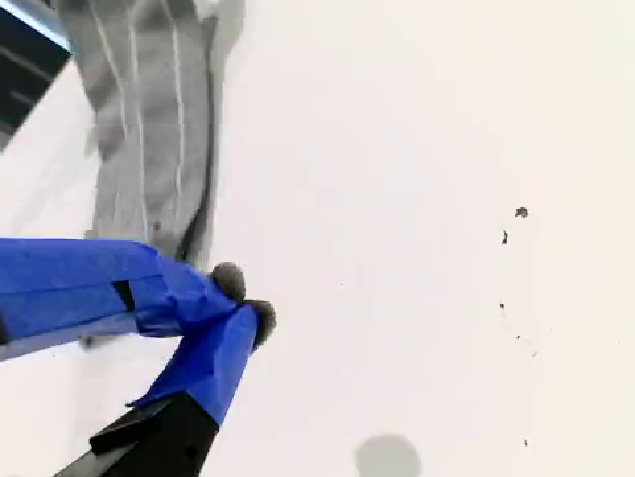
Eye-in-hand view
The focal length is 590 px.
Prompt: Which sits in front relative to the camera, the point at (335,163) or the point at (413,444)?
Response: the point at (413,444)

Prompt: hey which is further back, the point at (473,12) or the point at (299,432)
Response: the point at (473,12)

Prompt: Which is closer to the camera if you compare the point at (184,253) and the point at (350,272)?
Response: the point at (350,272)

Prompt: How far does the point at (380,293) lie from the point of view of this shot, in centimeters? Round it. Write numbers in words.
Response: twenty-one centimetres

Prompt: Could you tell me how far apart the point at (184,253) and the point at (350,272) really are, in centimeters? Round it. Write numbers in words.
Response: twelve centimetres

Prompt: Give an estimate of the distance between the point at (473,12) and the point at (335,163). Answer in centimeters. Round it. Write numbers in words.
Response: eight centimetres

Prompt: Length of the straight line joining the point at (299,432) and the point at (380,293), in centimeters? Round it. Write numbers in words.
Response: six centimetres

